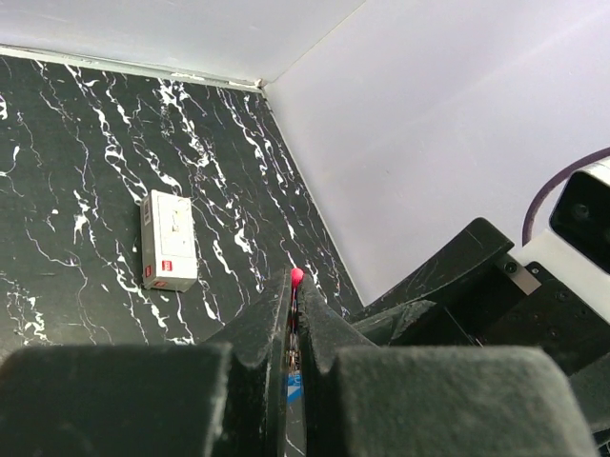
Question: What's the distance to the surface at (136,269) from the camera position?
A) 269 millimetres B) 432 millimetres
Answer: B)

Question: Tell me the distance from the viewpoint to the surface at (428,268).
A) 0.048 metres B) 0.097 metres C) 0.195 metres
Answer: C)

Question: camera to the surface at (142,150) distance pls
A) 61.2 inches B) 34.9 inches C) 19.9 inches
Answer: C)

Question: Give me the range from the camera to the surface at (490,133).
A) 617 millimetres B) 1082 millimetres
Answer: A)

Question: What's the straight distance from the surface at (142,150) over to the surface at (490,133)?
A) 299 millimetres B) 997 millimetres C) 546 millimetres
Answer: C)

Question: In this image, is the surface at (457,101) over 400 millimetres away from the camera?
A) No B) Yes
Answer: B)

